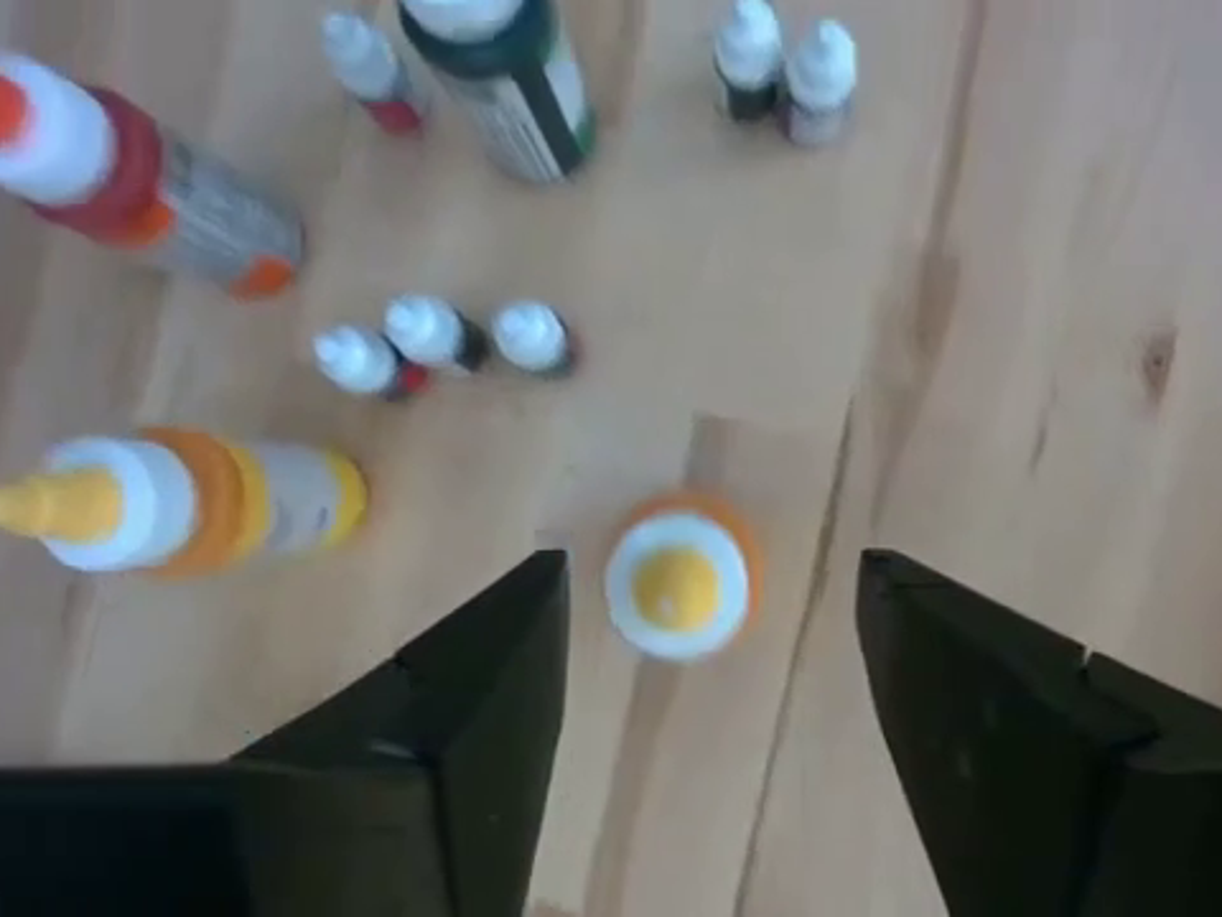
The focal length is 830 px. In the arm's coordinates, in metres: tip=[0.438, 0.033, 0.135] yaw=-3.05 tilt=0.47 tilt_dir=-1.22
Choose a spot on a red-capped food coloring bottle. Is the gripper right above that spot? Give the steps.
Red-capped food coloring bottle: pixel (49, 136)
Spot straight below the gripper: (739, 576)
Gap right in the image ≈ -0.144 m
Gap up in the image ≈ 0.091 m
Image right, in the arm's axes = (cos(yaw), sin(yaw)) = (cos(-3.05), sin(-3.05)) = (-0.996, -0.091)
Image up, in the arm's axes = (-sin(yaw), cos(yaw)) = (0.091, -0.996)
Move = gap right × image right + gap up × image up = -0.144 × (-0.996, -0.091) + 0.091 × (0.091, -0.996) = (0.152, -0.078) m
Goal = tip + move = (0.438, 0.033) + (0.152, -0.078) = (0.590, -0.045) m
Length of the move = √(0.152² + (-0.078)²) = 0.171 m
Lined up (within 0.02 m)? 0.171 ≥ 0.02, so no
